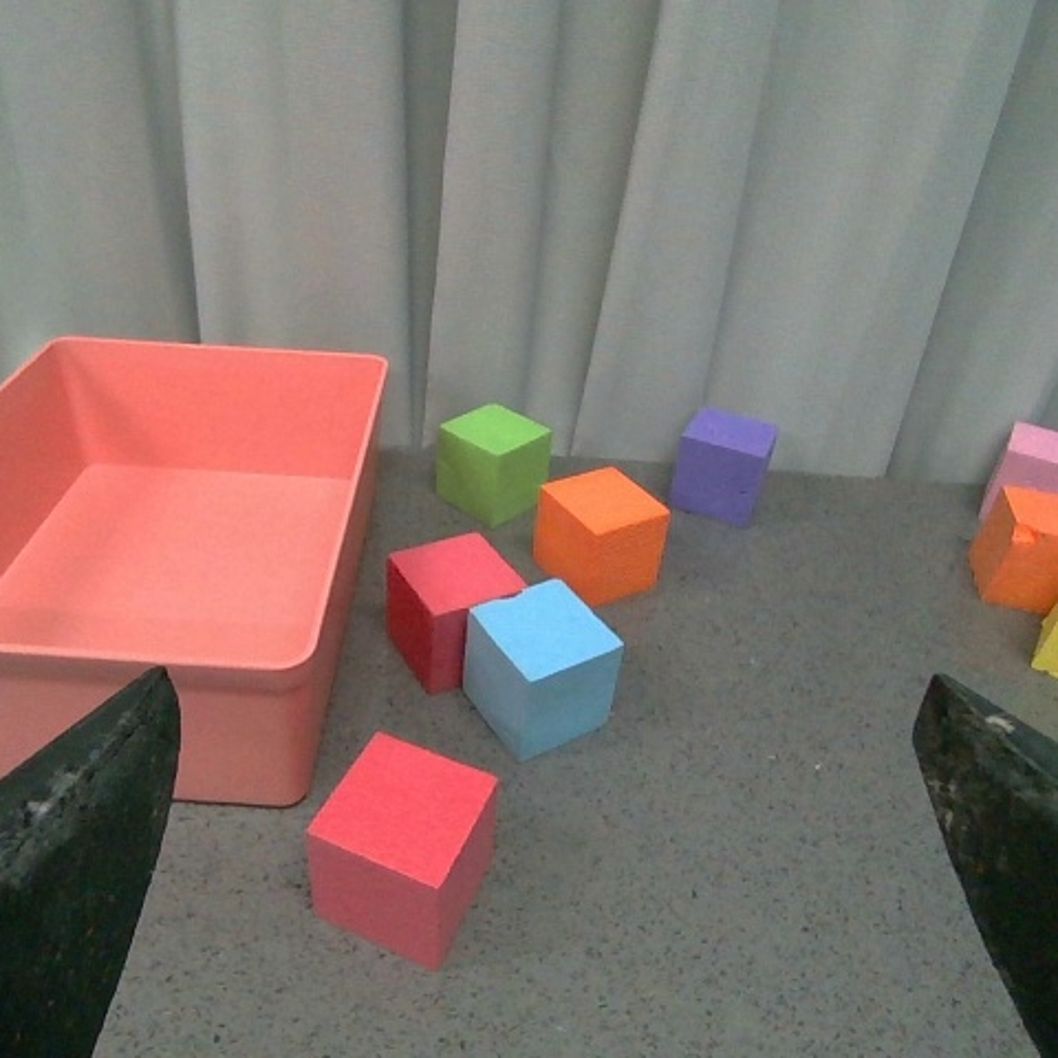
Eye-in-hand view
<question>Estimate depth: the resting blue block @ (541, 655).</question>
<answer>16.9 inches</answer>
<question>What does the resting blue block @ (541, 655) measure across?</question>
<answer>3.3 inches</answer>
